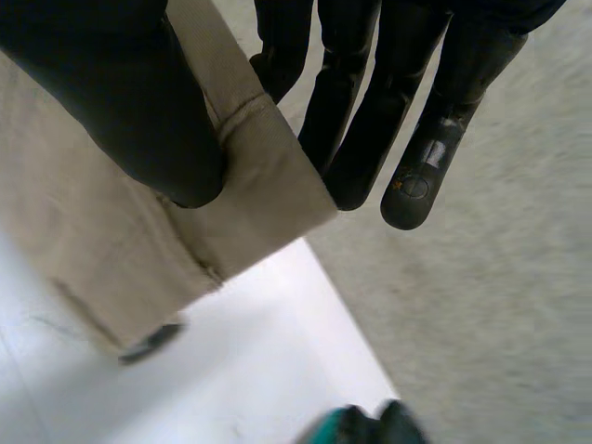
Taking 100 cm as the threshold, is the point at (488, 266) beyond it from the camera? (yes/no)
no
